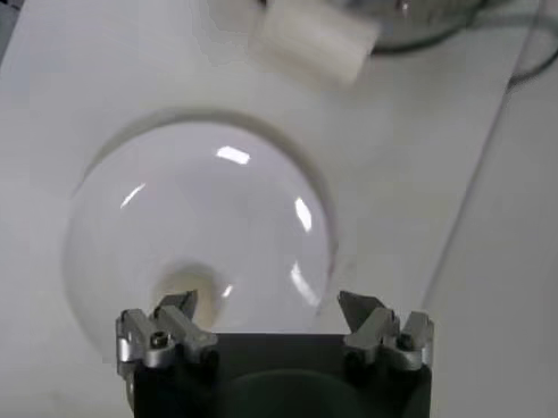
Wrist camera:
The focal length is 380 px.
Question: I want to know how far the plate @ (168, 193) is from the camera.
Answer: Roughly 43.9 centimeters

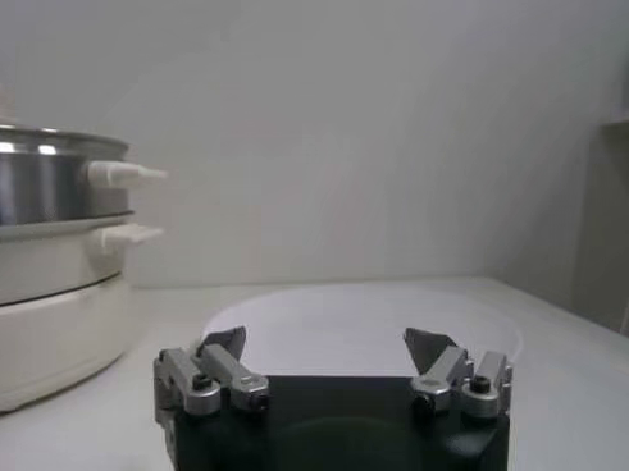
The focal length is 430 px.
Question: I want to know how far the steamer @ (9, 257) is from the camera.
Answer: Roughly 31.6 centimeters

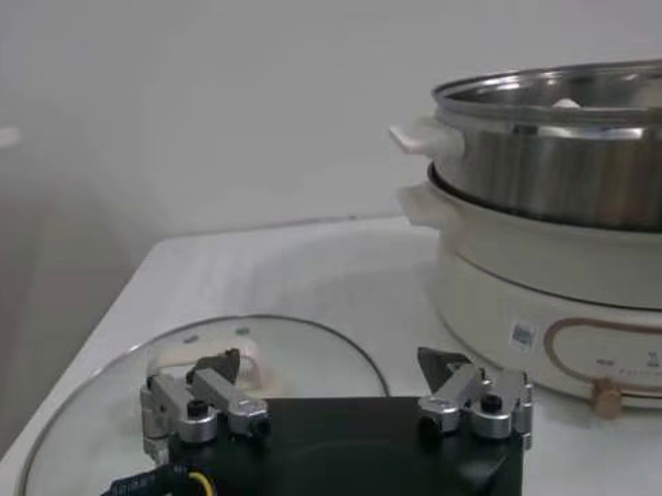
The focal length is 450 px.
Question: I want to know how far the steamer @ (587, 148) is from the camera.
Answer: Roughly 27.2 centimeters

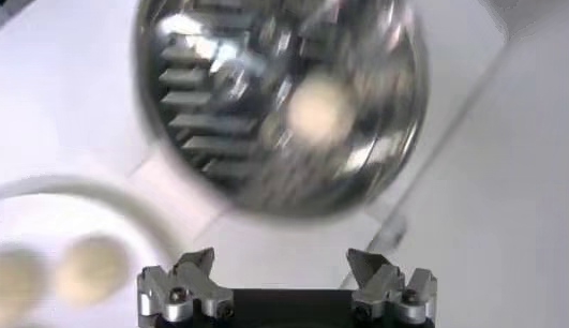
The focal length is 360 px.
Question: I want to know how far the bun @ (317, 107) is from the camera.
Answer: Roughly 40.0 centimeters

